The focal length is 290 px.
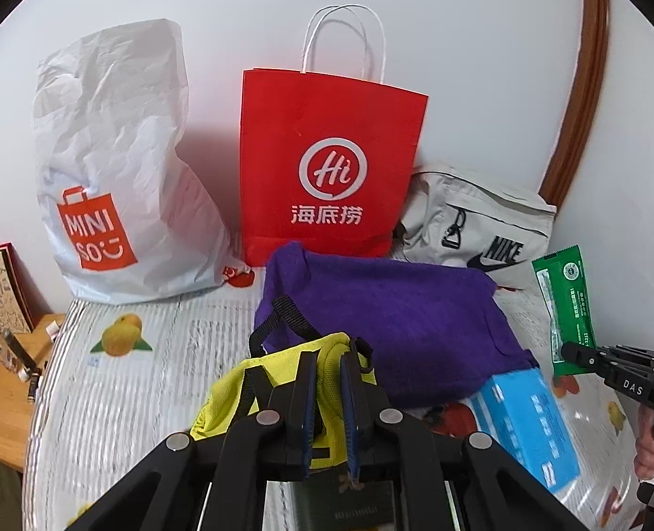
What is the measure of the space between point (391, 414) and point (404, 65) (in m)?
0.495

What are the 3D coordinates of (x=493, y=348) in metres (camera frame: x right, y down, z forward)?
(0.242, 0.116, 0.360)

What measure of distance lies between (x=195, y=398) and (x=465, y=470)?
274mm

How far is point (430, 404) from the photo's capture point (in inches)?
10.99

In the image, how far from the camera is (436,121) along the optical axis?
457 mm

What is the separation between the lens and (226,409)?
14.4cm

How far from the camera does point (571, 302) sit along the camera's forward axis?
0.202 meters

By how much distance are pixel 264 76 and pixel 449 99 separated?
34.7cm

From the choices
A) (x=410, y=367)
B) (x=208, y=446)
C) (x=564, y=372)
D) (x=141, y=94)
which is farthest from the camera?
(x=410, y=367)

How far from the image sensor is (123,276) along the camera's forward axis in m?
0.273

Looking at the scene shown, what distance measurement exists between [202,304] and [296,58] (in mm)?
371

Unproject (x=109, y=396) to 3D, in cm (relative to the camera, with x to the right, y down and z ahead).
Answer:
(-23.5, 13.5, 22.4)

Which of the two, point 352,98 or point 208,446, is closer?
point 208,446

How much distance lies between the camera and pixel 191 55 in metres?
0.301

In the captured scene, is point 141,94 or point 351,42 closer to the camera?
point 141,94

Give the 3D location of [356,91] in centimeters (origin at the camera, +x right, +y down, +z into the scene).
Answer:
(3.4, -20.3, 29.3)

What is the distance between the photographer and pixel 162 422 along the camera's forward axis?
0.223 m

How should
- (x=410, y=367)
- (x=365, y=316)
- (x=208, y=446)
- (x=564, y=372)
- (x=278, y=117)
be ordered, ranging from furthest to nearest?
(x=365, y=316)
(x=410, y=367)
(x=278, y=117)
(x=564, y=372)
(x=208, y=446)

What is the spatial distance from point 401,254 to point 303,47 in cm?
38.5

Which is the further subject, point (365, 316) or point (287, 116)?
point (365, 316)

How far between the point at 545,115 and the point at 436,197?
43.3cm

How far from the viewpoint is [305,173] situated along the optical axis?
0.345 m

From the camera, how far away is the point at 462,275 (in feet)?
1.444
